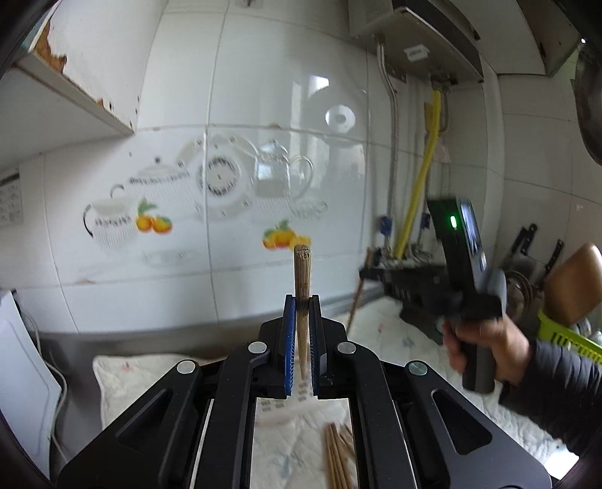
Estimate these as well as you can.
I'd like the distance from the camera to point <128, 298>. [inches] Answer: 12.8
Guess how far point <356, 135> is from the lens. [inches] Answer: 17.6
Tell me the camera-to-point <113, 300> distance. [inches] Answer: 12.2
